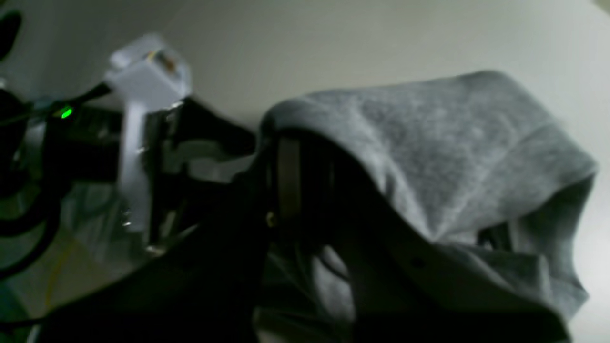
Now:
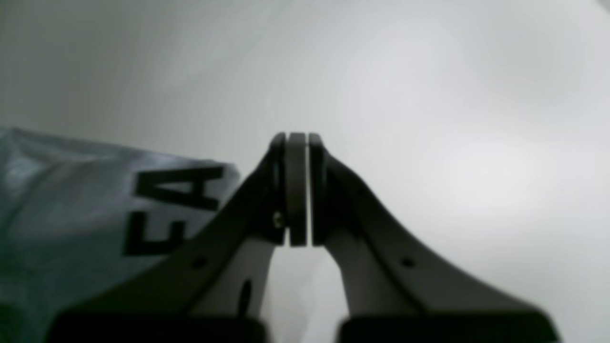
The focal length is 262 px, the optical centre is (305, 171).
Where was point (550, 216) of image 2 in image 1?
out of view
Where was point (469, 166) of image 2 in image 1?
out of view
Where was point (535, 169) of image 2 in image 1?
out of view
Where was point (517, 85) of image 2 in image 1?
out of view
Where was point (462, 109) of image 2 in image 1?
out of view
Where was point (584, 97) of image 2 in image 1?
out of view
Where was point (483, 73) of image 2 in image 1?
out of view
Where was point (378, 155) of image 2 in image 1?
[606, 191]
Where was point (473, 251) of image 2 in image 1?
out of view
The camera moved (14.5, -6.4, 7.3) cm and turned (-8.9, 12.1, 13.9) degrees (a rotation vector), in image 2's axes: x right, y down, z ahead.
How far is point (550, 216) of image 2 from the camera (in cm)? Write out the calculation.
Same point in image 1: out of view, so can't triangulate
Estimated depth ≈ 19.1 cm
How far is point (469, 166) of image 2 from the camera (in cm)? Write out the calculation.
Same point in image 1: out of view, so can't triangulate
Estimated depth ≈ 19.1 cm
